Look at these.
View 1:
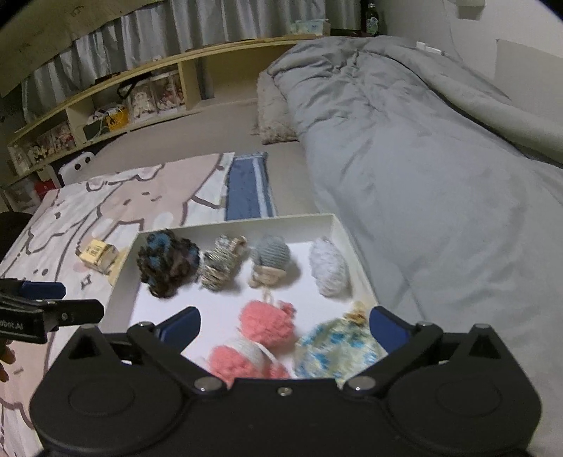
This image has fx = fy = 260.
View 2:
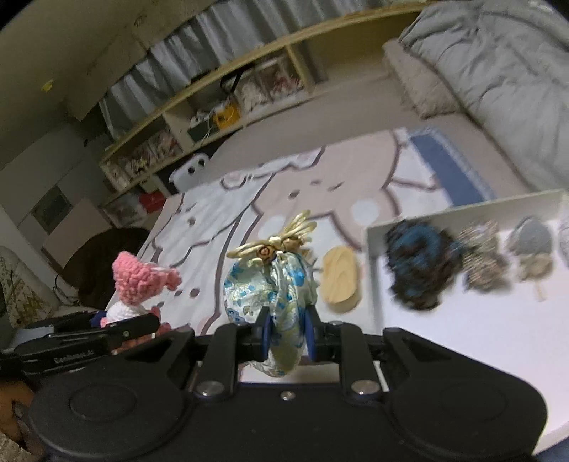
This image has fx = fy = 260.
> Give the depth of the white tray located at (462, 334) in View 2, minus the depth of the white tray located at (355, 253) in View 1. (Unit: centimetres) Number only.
-14.1
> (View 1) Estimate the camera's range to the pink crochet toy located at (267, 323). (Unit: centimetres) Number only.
25.4
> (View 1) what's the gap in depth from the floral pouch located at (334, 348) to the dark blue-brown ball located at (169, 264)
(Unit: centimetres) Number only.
6.9
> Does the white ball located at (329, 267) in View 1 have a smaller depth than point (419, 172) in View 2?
yep
